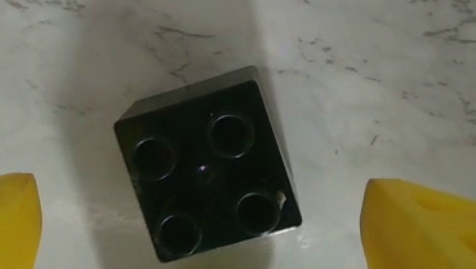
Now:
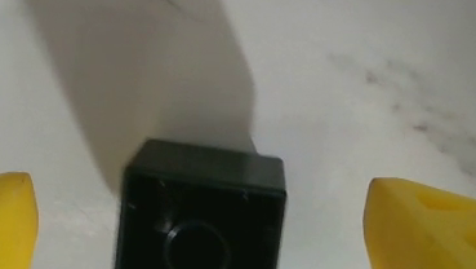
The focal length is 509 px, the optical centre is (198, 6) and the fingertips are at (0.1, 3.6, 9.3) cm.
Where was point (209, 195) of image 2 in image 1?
out of view
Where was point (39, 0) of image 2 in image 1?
[76, 135]
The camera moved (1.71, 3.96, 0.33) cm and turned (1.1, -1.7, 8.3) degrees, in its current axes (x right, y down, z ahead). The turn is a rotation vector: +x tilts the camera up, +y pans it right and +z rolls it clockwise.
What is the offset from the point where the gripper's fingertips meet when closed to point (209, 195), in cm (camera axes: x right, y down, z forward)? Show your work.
Same point in image 1: out of view, so can't triangulate
Depth by eye ~ 9.6 cm
Right of the camera = (x - centre x) * depth / focal length = (209 - 198) * 9.6 / 509 = 0.2 cm
Down from the camera = (y - centre y) * depth / focal length = (195 - 6) * 9.6 / 509 = 3.6 cm
From the fingertips = (right, down, depth) - fingertips = (0.2, 3.6, 9.6) - (0.1, 3.6, 9.3) = (0.1, 0.0, 0.3) cm
Between the fingers? yes
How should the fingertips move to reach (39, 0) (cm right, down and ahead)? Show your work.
Same point in image 1: (76, 135)
Lens distortion: small
Without the rotation = (76, 135) rotated by (-1.1, 1.7, -8.3) degrees = (112, 160)
Disparity in y = 160 - 0 = 160 px
Pixels from centre = 160 - 6 = 154 px
Depth = (focal length * move down - pixels from centre * move ahead) / disparity = (509 * 3.96 - 154 * 0.33) / 160 = (2015.64 - 50.82) / 160 = 1964.82 / 160 = 12.3 cm
Right of the camera = (x - centre x) * depth / focal length = (39 - 198) * 12.3 / 509 = -3.8 cm
Down from the camera = (y - centre y) * depth / focal length = (0 - 6) * 12.3 / 509 = -0.1 cm
From the fingertips = (right, down, depth) - fingertips = (-3.8, -0.1, 12.3) - (0.1, 3.6, 9.3) = (-3.9, -3.7, 3.0) cm
Between the fingers? no
